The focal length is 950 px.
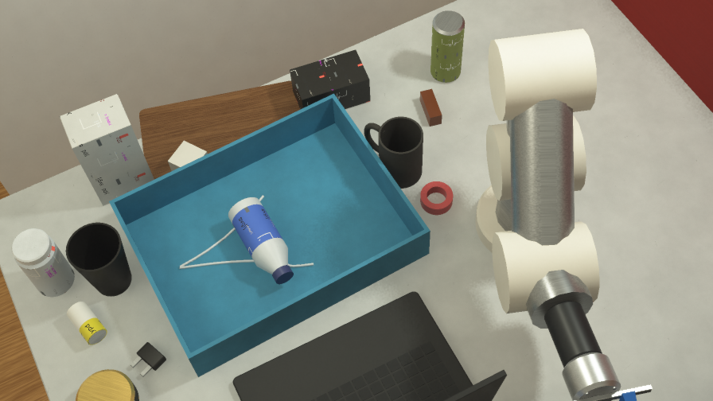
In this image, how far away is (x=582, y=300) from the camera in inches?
47.26

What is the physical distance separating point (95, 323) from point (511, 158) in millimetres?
663

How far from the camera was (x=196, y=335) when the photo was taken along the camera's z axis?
1426mm

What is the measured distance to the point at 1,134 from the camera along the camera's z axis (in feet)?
6.424

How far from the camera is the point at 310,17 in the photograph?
2139 millimetres

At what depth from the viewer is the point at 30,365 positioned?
2185mm

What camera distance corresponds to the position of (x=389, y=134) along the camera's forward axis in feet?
4.993

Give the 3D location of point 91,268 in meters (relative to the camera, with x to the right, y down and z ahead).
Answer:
(-0.409, 0.105, 1.463)

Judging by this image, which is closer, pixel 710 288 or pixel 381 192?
pixel 710 288

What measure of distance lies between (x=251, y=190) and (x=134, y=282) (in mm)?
239

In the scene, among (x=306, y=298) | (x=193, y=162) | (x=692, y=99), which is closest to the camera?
(x=306, y=298)

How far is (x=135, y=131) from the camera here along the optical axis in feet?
7.074

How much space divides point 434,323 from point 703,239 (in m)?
0.447

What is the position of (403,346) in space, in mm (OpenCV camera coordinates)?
(70, 215, 1394)

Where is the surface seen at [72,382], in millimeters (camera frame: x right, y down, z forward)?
(-420, 269, 1399)

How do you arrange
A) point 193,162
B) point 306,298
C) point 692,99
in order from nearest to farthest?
point 306,298
point 193,162
point 692,99

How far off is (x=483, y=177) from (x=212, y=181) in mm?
446

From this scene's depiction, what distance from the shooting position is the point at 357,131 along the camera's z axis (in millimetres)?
1515

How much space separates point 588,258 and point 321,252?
45.3 centimetres

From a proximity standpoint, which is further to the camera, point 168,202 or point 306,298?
point 168,202

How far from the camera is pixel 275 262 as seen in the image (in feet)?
4.687

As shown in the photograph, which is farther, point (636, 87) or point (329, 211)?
point (636, 87)

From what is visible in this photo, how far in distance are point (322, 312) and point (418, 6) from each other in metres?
1.094
